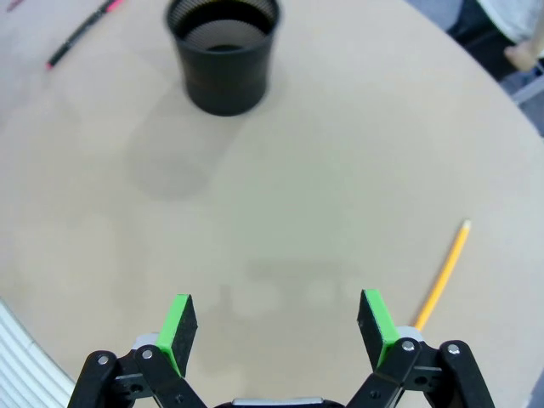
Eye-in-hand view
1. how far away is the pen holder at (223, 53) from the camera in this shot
That's 177 mm.
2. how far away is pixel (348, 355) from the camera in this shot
That's 256 mm.
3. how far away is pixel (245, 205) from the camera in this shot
That's 264 mm.
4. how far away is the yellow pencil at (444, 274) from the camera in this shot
That's 270 mm.
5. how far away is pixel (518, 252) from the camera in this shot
That's 290 mm.
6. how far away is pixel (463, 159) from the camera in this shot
That's 296 mm.
